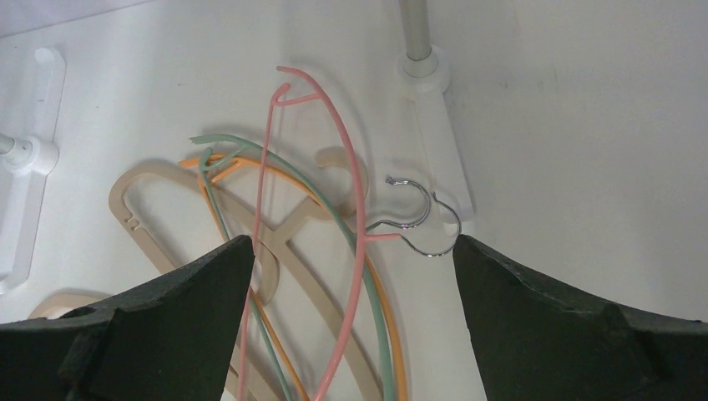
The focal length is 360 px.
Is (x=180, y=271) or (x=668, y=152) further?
(x=668, y=152)

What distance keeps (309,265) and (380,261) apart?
2.81 inches

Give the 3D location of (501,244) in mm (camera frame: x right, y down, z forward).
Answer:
(130, 39, 324)

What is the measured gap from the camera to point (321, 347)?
329 mm

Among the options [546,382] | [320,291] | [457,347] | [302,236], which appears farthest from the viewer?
[302,236]

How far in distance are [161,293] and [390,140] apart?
12.65 inches

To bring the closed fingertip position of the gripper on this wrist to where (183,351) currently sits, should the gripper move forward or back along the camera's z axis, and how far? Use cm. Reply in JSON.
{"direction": "back", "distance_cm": 6.1}

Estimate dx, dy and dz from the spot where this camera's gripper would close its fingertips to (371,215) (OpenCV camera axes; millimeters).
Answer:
(16, -2, 211)

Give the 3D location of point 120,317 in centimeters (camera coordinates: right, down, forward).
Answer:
(-4.5, 2.2, 6.8)

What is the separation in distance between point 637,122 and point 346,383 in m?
0.359

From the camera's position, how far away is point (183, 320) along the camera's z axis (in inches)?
3.46

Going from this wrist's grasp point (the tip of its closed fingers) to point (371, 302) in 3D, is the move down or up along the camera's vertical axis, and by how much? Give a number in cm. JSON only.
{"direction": "down", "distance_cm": 7.2}

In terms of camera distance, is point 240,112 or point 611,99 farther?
point 240,112

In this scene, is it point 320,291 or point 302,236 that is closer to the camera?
point 320,291

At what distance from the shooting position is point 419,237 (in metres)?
0.343

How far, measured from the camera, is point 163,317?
0.079 metres

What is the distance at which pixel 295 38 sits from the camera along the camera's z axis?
465 millimetres

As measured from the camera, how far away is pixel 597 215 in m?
0.314

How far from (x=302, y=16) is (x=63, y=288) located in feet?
1.461

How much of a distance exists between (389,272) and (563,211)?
0.544ft

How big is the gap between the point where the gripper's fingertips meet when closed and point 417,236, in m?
0.204

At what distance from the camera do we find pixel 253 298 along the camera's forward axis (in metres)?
0.354

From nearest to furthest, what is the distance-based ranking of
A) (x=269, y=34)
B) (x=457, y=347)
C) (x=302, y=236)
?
1. (x=457, y=347)
2. (x=302, y=236)
3. (x=269, y=34)

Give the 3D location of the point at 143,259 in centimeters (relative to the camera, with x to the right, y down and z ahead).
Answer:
(-24.3, 6.7, 40.6)

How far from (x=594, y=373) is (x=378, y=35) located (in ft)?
1.440

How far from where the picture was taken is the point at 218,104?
458 mm

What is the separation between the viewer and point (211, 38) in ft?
1.649
